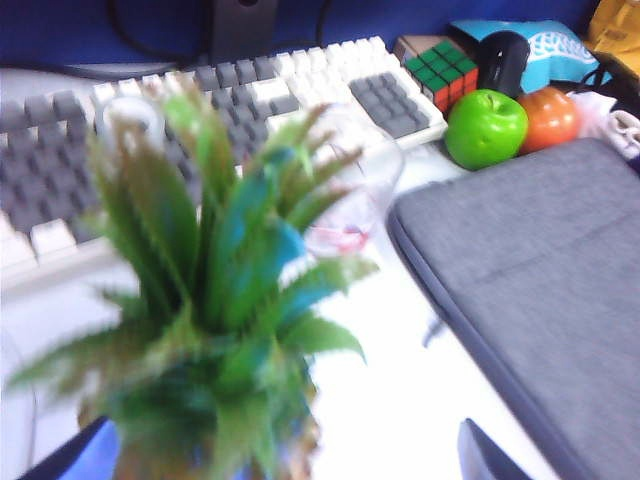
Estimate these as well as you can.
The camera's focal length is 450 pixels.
**Question:** For the next grasp on the pineapple, shift left or shift right?
**Answer:** left

**Question:** Tell me whether the jaws would still fall short of the pineapple once pushed 5 centimeters along their axis.
**Answer:** Nope.

